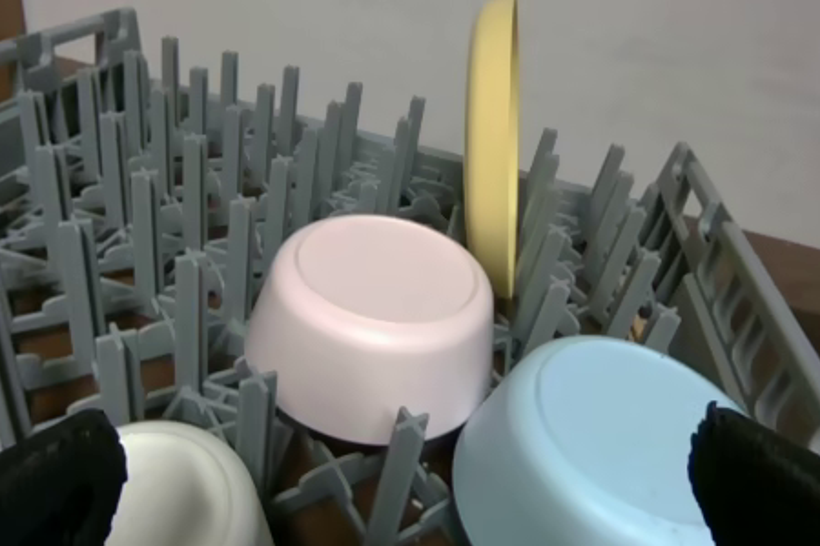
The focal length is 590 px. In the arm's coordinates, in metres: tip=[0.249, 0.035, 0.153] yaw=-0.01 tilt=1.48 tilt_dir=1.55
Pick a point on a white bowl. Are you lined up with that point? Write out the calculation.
White bowl: at (369, 324)
Going straight down, the gripper lands: below the image
Gap right in the image ~ 0.002 m
Gap up in the image ~ 0.113 m
Image right, in the arm's axes = (cos(yaw), sin(yaw)) = (cos(-0.01), sin(-0.01)) = (1.000, -0.010)
Image up, in the arm's axes = (-sin(yaw), cos(yaw)) = (0.010, 1.000)
Move = gap right * image right + gap up * image up = 0.002 * (1.000, -0.010) + 0.113 * (0.010, 1.000) = (0.003, 0.113) m
Target = tip + move = (0.249, 0.035) + (0.003, 0.113) = (0.252, 0.148) m
Length of the move = sqrt(0.003**2 + 0.113**2) = 0.113 m
Lined up (within 0.02 m)? 0.113 >= 0.02, so no
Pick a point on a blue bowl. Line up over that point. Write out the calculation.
Blue bowl: at (587, 441)
Going straight down, the gripper lands: below the image
Gap right in the image ~ 0.076 m
Gap up in the image ~ 0.067 m
Image right, in the arm's axes = (cos(yaw), sin(yaw)) = (cos(-0.01), sin(-0.01)) = (1.000, -0.010)
Image up, in the arm's axes = (-sin(yaw), cos(yaw)) = (0.010, 1.000)
Move = gap right * image right + gap up * image up = 0.076 * (1.000, -0.010) + 0.067 * (0.010, 1.000) = (0.077, 0.066) m
Target = tip + move = (0.249, 0.035) + (0.077, 0.066) = (0.326, 0.101) m
Length of the move = sqrt(0.077**2 + 0.066**2) = 0.101 m
Lined up to begin with (within 0.02 m)? 0.101 >= 0.02, so no
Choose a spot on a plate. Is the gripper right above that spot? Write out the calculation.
Plate: at (491, 124)
Going straight down, the gripper lands: below the image
Gap right in the image ~ 0.047 m
Gap up in the image ~ 0.204 m
Image right, in the arm's axes = (cos(yaw), sin(yaw)) = (cos(-0.01), sin(-0.01)) = (1.000, -0.010)
Image up, in the arm's axes = (-sin(yaw), cos(yaw)) = (0.010, 1.000)
Move = gap right * image right + gap up * image up = 0.047 * (1.000, -0.010) + 0.204 * (0.010, 1.000) = (0.049, 0.204) m
Target = tip + move = (0.249, 0.035) + (0.049, 0.204) = (0.298, 0.239) m
Length of the move = sqrt(0.049**2 + 0.204**2) = 0.210 m
Lined up (within 0.02 m)? 0.210 >= 0.02, so no
